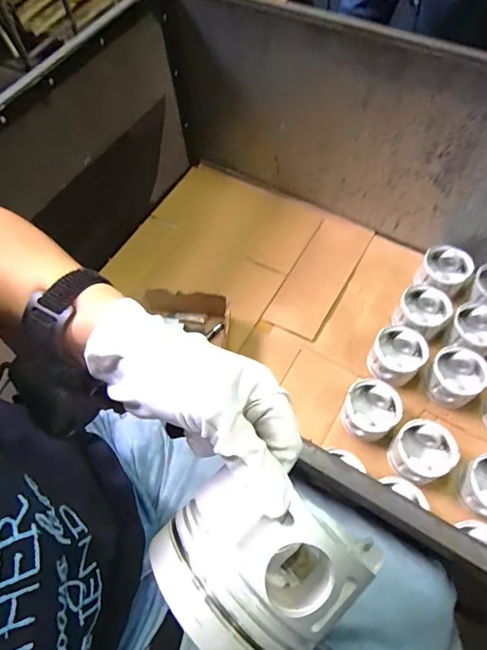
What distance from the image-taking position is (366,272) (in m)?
1.068

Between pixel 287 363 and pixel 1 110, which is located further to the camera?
pixel 287 363

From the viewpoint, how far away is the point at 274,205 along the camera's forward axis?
46.49 inches

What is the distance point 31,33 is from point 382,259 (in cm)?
183.5

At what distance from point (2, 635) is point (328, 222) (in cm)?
108.2

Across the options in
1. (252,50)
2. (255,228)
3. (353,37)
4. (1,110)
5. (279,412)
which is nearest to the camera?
(279,412)

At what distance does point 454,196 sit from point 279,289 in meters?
0.425

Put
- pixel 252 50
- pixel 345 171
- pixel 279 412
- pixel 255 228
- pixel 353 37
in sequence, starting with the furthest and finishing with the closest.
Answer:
pixel 255 228 → pixel 345 171 → pixel 252 50 → pixel 353 37 → pixel 279 412

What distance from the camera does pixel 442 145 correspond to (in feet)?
2.804

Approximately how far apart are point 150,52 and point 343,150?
52.3 centimetres

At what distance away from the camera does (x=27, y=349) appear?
275 millimetres

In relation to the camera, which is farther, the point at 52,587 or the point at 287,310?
the point at 287,310

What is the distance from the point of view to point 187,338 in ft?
0.842

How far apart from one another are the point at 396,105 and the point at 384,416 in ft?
1.999

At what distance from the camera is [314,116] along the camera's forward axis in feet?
3.288

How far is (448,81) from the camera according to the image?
0.765 meters

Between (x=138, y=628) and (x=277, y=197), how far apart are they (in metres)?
1.017

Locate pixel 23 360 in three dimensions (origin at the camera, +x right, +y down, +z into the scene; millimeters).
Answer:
(-140, 23, 279)

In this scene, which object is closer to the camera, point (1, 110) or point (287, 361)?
point (1, 110)

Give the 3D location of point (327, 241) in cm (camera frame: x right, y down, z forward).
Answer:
(21.5, -21.3, 112.3)

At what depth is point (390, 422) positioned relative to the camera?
83.4 centimetres

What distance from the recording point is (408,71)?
2.613 feet

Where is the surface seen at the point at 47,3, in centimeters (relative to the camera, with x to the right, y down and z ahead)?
(-80.7, -132.8, 181.1)
